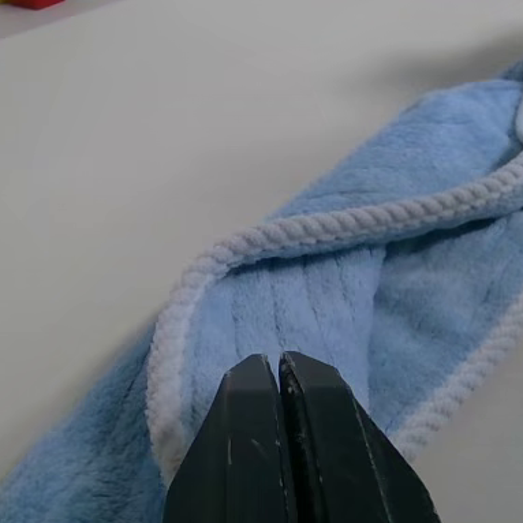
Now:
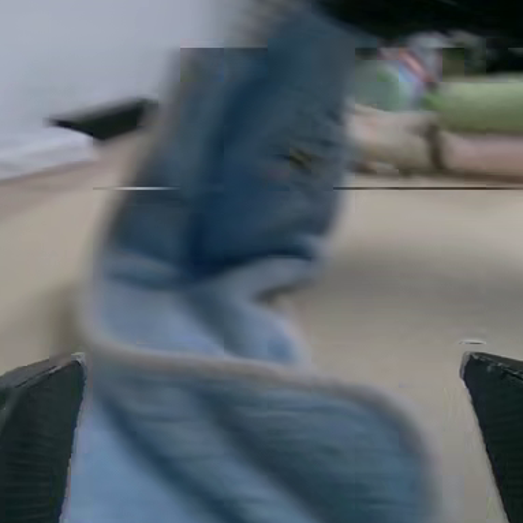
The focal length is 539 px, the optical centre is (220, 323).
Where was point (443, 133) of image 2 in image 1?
out of view
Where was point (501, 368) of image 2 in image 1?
on the gripper
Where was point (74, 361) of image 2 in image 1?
on the gripper
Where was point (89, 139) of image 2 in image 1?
out of view
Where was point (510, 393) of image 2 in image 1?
on the gripper
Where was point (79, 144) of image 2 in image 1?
out of view
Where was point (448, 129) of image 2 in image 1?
out of view
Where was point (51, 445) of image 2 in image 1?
on the gripper
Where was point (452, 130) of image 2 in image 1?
out of view
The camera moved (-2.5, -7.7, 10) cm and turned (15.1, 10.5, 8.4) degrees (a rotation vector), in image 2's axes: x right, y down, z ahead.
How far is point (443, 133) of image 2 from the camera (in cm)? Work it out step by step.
Same point in image 1: out of view, so can't triangulate
Depth by eye: about 54.0 cm
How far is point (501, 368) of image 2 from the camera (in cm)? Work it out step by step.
Same point in image 1: it moves with the camera, so can't triangulate
Depth by eye: about 8.8 cm
